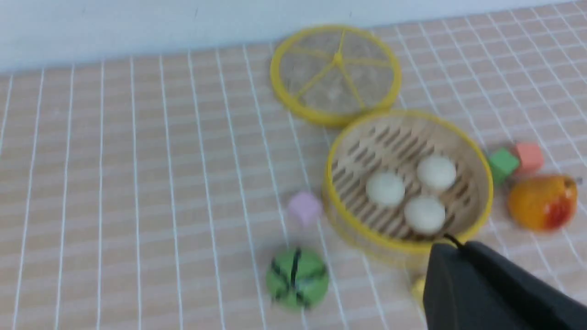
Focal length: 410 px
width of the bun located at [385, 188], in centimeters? 5.1
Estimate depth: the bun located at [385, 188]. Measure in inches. 21.1
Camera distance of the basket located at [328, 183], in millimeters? 526
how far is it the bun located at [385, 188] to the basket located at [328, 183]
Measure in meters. 0.075
